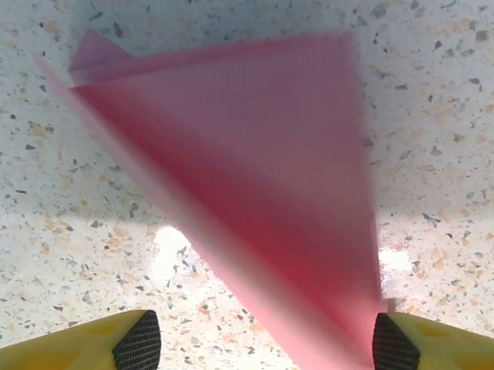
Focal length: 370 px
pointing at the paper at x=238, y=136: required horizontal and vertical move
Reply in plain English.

The end effector points straight at the paper after shifting 0.008 meters to the left and 0.038 meters up.

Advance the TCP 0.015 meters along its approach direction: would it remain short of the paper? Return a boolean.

True

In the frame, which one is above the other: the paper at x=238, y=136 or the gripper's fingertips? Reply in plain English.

The paper at x=238, y=136 appears above the gripper's fingertips in the frame.

